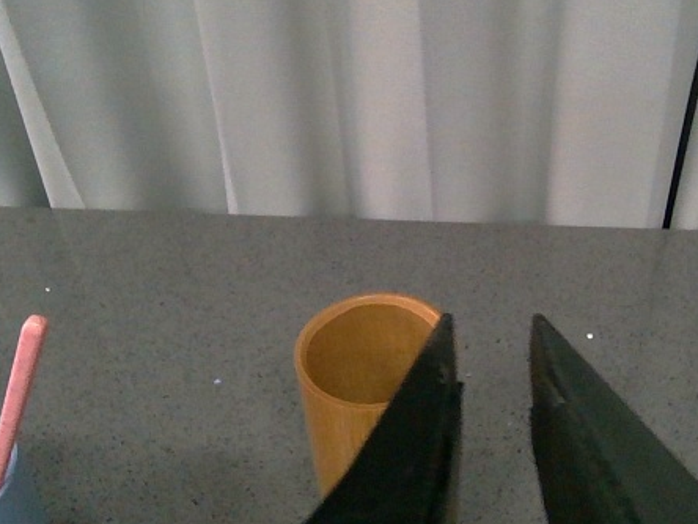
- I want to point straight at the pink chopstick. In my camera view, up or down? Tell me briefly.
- Down from the camera's view.
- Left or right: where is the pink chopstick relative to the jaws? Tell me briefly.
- Easy: left.
